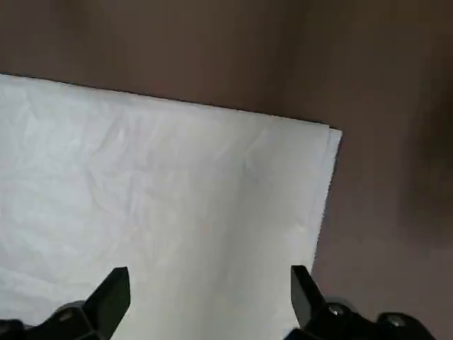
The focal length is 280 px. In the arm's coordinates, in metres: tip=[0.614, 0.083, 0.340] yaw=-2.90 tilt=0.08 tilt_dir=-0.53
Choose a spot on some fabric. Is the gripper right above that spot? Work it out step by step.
Fabric: pixel (200, 197)
Where the gripper would land: (233, 189)
Offset right in the picture: about -0.059 m
Offset up in the picture: about -0.015 m
Picture right, in the arm's axes = (cos(yaw), sin(yaw)) = (cos(-2.90), sin(-2.90)) = (-0.971, -0.239)
Picture up, in the arm's axes = (-sin(yaw), cos(yaw)) = (0.239, -0.971)
Move = offset right * picture right + offset up * picture up = -0.059 * (-0.971, -0.239) + (-0.015) * (0.239, -0.971) = (0.054, 0.029) m
Goal = tip + move = (0.614, 0.083) + (0.054, 0.029) = (0.668, 0.112) m
Distance to move = sqrt(0.054^2 + 0.029^2) = 0.061 m
Lined up (within 0.02 m)? 0.061 >= 0.02, so no
